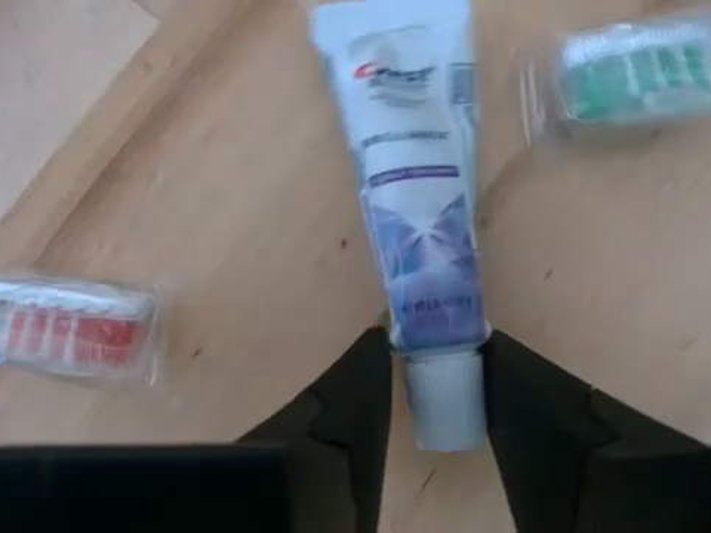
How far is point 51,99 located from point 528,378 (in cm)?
13.6

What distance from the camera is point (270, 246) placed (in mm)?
121

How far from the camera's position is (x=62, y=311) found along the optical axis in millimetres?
115

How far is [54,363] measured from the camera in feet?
0.376

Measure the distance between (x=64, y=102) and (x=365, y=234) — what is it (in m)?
0.086

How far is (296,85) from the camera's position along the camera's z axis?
122mm

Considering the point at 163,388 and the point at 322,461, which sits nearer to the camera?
the point at 322,461

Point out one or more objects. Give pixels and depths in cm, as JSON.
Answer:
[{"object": "white mini toothpaste tube", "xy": [409, 163], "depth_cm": 9.5}, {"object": "green-bristled wrapped toothbrush", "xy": [656, 67], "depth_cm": 9.6}]

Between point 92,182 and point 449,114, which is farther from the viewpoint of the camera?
point 92,182

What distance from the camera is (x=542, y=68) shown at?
11.3cm

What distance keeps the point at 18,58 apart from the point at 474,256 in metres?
0.130

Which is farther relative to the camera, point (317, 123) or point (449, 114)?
point (317, 123)

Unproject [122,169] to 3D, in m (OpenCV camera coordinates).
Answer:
(-0.059, -0.025, 0.128)

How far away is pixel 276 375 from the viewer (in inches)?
4.71

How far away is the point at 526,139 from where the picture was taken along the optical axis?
0.113m

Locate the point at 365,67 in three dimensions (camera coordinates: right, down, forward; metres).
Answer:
(0.002, -0.041, 0.100)

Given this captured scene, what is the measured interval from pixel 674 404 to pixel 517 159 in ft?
0.225

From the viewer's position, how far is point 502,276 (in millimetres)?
112
